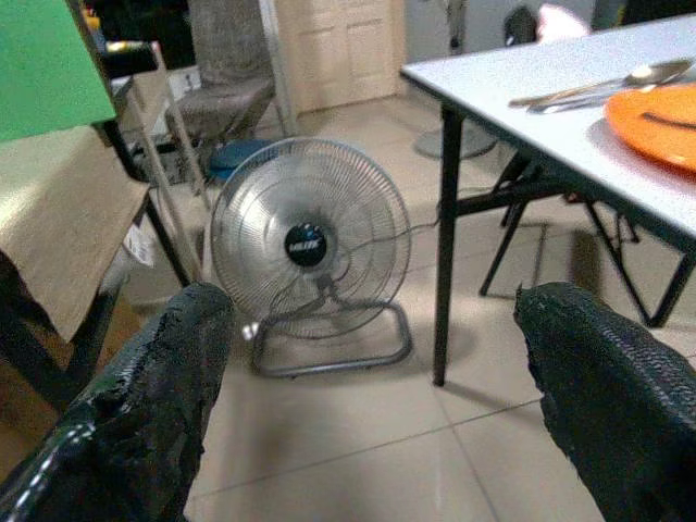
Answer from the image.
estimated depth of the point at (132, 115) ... 926 millimeters
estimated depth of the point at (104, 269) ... 524 millimeters
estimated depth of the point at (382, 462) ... 887 millimeters
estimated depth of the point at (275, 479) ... 885 millimeters
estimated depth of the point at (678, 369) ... 63 millimeters
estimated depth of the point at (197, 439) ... 74 millimeters
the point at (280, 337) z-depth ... 1214 millimeters
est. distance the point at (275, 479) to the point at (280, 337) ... 400 millimeters
